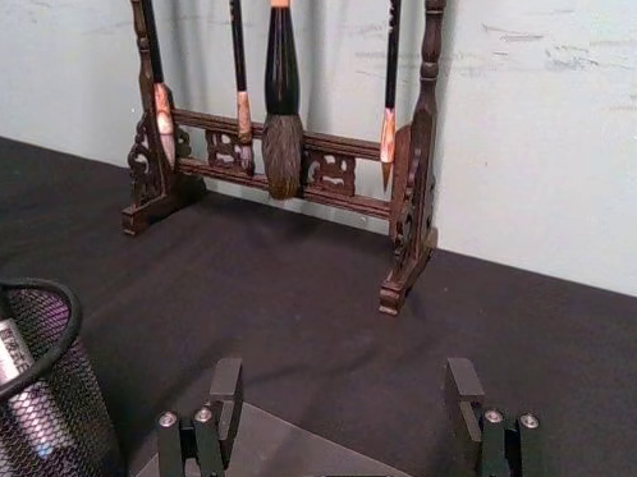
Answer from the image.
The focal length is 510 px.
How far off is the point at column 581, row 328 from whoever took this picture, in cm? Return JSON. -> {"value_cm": 34.0}
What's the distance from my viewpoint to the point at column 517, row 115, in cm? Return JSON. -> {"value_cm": 35.2}
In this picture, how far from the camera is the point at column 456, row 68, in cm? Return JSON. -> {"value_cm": 35.8}
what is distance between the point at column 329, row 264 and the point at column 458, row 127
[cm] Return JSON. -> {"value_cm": 14.9}
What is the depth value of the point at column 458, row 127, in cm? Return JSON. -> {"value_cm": 37.7}
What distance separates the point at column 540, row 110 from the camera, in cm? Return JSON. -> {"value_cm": 34.3}
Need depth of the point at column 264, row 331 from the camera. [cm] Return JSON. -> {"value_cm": 34.8}
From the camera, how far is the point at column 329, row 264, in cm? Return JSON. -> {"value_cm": 41.7}
